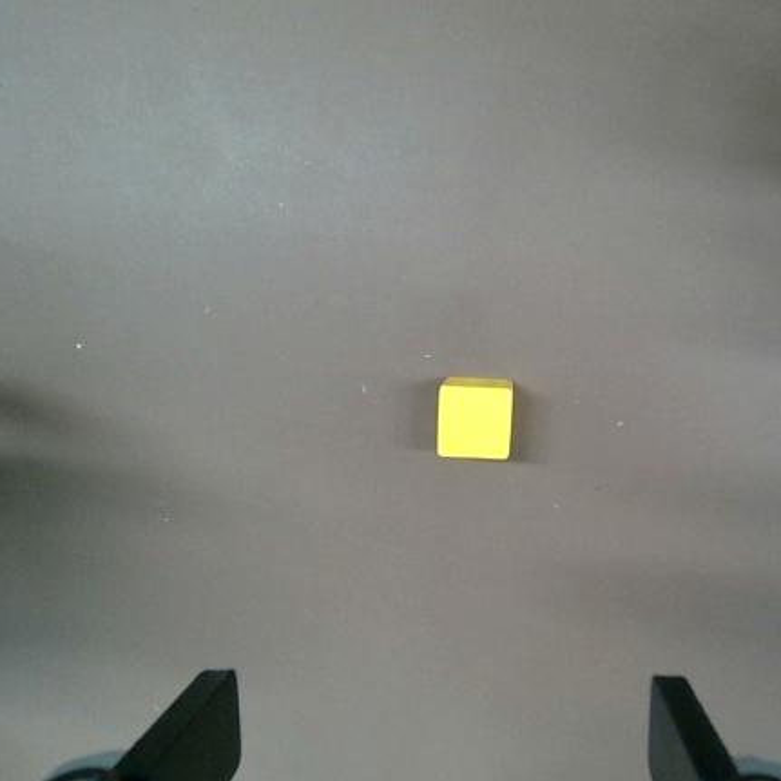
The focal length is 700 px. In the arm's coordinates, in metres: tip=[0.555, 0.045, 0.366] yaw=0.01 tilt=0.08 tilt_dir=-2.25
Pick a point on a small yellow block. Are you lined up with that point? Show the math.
Small yellow block: at (475, 415)
Going straight down, the gripper lands at: (501, 440)
Offset right in the image ≈ -0.017 m
Offset up in the image ≈ 0.017 m
Image right, in the arm's axes = (cos(yaw), sin(yaw)) = (cos(0.01), sin(0.01)) = (1.000, 0.010)
Image up, in the arm's axes = (-sin(yaw), cos(yaw)) = (-0.010, 1.000)
Move = offset right * image right + offset up * image up = -0.017 * (1.000, 0.010) + 0.017 * (-0.010, 1.000) = (-0.017, 0.017) m
Goal = tip + move = (0.555, 0.045) + (-0.017, 0.017) = (0.538, 0.062) m
Length of the move = sqrt((-0.017)^2 + 0.017^2) = 0.024 m
Lined up (within 0.02 m)? 0.024 >= 0.02, so no
